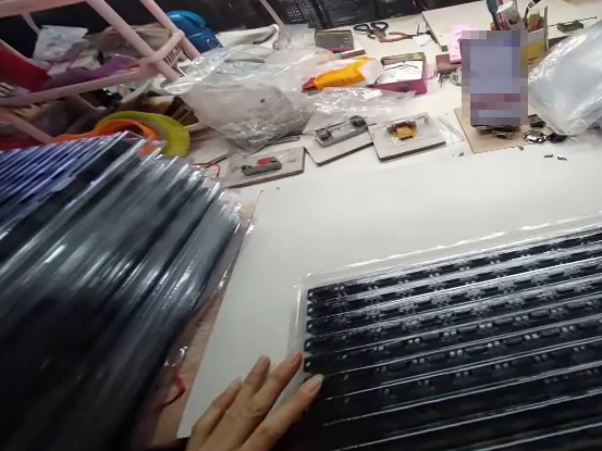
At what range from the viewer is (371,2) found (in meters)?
1.976

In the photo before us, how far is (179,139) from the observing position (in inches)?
26.53

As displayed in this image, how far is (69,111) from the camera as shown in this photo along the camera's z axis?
0.811 meters

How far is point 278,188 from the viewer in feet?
1.769

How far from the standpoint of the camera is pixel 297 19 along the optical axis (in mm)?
2346

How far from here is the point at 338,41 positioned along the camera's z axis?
82.4 cm

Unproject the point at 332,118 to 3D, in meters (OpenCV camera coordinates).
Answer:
(0.047, -0.251, 0.597)

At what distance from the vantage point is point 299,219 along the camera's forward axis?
467 millimetres

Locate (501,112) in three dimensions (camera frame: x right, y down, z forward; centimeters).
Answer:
(25.6, -19.6, 37.8)

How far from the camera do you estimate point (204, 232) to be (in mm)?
455

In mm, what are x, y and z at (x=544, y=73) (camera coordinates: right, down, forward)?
(368, -316, 405)

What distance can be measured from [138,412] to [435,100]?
0.606 m

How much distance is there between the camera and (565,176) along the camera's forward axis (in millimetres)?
333
